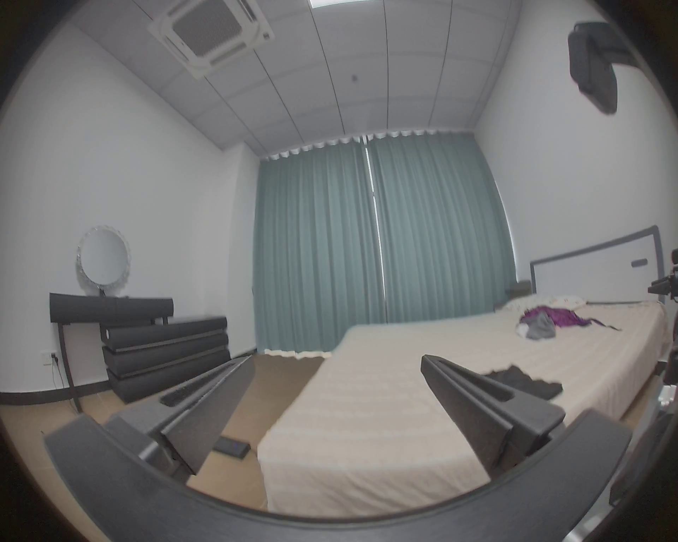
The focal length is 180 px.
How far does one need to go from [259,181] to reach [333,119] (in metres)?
1.41

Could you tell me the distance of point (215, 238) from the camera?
198.0cm

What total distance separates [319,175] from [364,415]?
2.55m

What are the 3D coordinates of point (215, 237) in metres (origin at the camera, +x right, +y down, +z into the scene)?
(-1.508, -0.416, 1.980)

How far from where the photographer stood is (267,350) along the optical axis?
218.3 centimetres

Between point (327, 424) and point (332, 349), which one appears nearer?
point (327, 424)

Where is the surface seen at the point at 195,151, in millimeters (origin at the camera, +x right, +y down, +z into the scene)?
(-1832, -1536, 1709)

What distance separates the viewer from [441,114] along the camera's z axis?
5.711 feet

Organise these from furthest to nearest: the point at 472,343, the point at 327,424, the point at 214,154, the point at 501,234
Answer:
the point at 214,154 → the point at 501,234 → the point at 472,343 → the point at 327,424

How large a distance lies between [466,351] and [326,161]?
2.60m

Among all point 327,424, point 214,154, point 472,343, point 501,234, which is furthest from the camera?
point 214,154

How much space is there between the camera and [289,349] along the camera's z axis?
2.13m

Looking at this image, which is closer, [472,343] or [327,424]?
[327,424]

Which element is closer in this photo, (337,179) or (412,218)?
(412,218)

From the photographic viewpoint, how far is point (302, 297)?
216.4 centimetres

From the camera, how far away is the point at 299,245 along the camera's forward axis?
2.24 meters

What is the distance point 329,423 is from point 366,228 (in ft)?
6.45

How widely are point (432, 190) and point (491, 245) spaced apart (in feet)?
3.16

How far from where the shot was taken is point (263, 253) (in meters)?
2.33

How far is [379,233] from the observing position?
6.728 feet

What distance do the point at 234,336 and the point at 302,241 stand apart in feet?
4.60

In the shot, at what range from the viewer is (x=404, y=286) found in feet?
6.36

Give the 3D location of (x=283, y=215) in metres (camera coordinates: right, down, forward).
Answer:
(-0.739, -0.751, 2.343)
